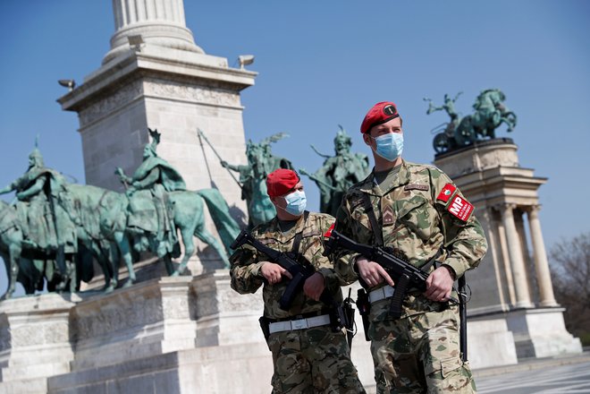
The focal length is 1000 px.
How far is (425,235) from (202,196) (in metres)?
14.7

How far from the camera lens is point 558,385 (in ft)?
44.0

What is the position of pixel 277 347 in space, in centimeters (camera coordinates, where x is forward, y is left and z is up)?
(622, 11, -94)

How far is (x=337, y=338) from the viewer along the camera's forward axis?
6066mm

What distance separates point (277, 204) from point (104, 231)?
1293cm

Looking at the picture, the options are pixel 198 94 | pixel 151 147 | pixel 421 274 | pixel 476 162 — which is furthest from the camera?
pixel 476 162

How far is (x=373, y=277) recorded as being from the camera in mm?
5094

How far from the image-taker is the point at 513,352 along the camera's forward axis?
22.8 meters

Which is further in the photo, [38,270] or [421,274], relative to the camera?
[38,270]

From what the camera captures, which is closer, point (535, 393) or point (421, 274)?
point (421, 274)

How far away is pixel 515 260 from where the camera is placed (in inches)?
1690

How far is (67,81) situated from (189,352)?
12.2m

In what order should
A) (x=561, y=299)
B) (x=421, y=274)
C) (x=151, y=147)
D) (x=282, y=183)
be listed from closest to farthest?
1. (x=421, y=274)
2. (x=282, y=183)
3. (x=151, y=147)
4. (x=561, y=299)

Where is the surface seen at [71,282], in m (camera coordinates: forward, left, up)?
(19.92, 4.48, -1.71)

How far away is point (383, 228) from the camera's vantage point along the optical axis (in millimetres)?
5254

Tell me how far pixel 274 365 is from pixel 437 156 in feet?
135

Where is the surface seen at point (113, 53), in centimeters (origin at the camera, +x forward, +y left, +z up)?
(2291, 418, 330)

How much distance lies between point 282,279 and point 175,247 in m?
13.0

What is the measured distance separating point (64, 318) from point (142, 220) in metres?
2.63

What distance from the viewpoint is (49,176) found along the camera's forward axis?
758 inches

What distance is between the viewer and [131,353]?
679 inches

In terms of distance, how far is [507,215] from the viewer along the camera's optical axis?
43.3 meters

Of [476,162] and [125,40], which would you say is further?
[476,162]
